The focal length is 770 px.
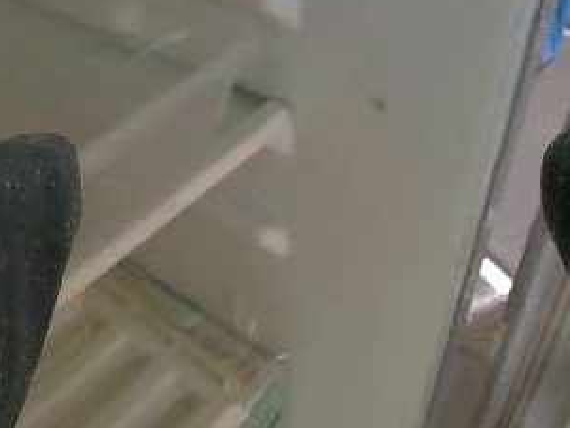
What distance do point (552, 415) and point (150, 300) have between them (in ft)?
0.713

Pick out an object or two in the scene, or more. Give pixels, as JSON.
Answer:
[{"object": "clear shelves", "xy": [133, 110]}]

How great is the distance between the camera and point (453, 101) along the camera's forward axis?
266 mm

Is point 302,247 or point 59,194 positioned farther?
point 302,247

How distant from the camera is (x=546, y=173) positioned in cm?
10.3

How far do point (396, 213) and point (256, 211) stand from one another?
0.076m

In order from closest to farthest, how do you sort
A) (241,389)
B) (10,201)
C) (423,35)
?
(10,201) → (423,35) → (241,389)

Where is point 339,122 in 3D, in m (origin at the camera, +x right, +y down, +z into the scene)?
(0.021, -0.037, 0.301)

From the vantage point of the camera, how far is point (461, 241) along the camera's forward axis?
1.005 feet

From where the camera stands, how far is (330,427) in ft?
1.457

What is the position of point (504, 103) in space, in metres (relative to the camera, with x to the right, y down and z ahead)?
(0.073, -0.037, 0.255)

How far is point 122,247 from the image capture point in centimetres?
25.7

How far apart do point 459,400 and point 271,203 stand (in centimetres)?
13.4

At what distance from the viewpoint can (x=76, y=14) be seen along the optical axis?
0.342 meters

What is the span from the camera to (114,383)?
1.301ft

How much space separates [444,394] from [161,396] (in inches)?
5.44

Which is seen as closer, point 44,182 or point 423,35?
point 44,182

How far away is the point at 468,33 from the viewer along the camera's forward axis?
0.804 feet
